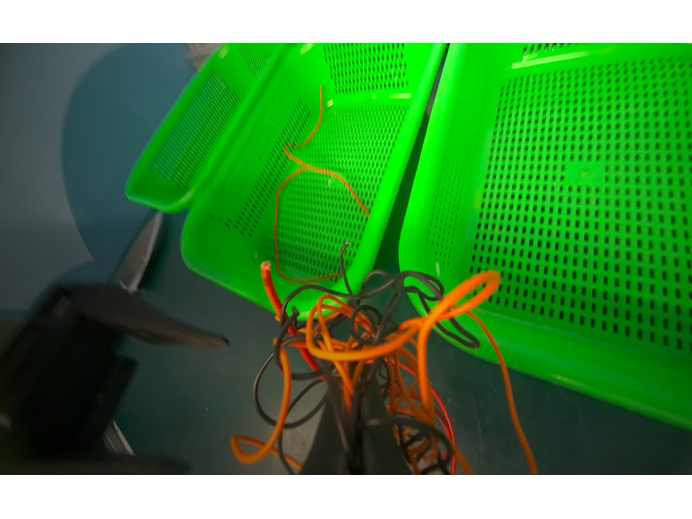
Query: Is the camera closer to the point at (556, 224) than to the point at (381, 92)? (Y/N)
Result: Y
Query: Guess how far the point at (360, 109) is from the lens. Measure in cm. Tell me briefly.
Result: 41.9 centimeters, roughly.
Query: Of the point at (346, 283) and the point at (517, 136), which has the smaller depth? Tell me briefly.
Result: Closer: the point at (346, 283)
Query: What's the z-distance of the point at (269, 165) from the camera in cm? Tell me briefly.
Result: Roughly 40.2 centimeters from the viewpoint.
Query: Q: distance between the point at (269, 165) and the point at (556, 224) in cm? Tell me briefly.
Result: I'd say 38.6 centimeters.
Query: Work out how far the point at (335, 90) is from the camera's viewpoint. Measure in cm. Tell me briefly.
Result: I'd say 43.0 centimeters.
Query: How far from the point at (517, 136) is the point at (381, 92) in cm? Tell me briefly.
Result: My estimate is 21.3 centimeters.
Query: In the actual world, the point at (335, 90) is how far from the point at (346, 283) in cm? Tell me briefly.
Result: Just about 36.8 centimeters.
